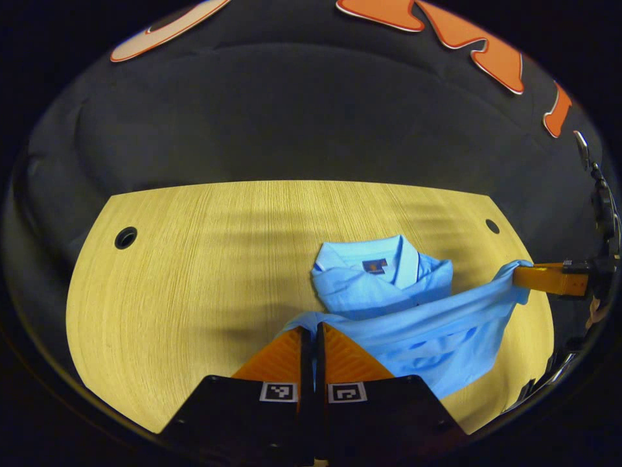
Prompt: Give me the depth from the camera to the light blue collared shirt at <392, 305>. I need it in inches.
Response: From the lens, the light blue collared shirt at <392, 305> is about 9.8 in away.

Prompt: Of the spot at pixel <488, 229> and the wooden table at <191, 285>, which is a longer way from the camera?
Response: Of the spot at pixel <488, 229> and the wooden table at <191, 285>, the one farther from the camera is the spot at pixel <488, 229>.

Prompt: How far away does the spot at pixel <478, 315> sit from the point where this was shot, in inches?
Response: The z-distance from the camera to the spot at pixel <478, 315> is 8.0 in.

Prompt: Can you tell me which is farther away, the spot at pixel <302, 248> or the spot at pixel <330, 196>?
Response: Between the spot at pixel <302, 248> and the spot at pixel <330, 196>, the one lying at greater depth is the spot at pixel <330, 196>.

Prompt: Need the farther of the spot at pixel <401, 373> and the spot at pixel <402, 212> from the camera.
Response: Between the spot at pixel <401, 373> and the spot at pixel <402, 212>, the more distant from the lens is the spot at pixel <402, 212>.

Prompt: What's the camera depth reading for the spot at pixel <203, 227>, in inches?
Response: The distance from the camera to the spot at pixel <203, 227> is 12.4 in.

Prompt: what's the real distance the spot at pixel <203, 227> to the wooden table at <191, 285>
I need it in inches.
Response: Straight-line distance, the spot at pixel <203, 227> to the wooden table at <191, 285>: 4.5 in.

